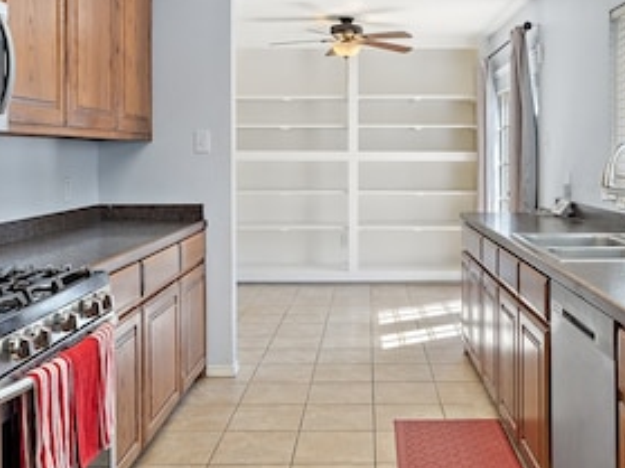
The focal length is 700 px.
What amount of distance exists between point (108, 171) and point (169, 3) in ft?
3.25

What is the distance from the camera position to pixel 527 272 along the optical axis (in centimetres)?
259

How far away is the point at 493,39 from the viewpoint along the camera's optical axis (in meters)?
6.11

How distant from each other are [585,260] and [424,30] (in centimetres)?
419

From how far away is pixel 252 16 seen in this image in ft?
18.2

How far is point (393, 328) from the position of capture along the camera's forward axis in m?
5.15

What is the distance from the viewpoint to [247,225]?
6.97 m

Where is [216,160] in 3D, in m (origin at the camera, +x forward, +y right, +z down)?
(3.92, -0.52, -0.42)

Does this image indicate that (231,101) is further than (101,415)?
Yes

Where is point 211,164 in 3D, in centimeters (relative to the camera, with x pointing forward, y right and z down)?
(392, -55, -40)

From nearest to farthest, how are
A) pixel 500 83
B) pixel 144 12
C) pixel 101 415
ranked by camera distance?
pixel 101 415
pixel 144 12
pixel 500 83

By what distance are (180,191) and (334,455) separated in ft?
5.47

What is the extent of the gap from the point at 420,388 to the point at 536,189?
169 cm

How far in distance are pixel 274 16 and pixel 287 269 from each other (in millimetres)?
2535

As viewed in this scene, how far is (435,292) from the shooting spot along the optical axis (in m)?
6.38

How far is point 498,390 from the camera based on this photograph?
10.7 feet

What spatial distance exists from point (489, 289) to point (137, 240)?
1656 millimetres

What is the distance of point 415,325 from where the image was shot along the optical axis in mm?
5196

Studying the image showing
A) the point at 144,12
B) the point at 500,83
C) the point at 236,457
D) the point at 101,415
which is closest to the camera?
the point at 101,415

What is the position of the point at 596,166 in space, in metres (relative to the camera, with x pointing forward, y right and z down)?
(3.56, 1.50, -0.35)

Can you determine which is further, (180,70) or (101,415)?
(180,70)

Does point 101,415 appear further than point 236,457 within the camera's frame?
No

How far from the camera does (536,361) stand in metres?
2.48
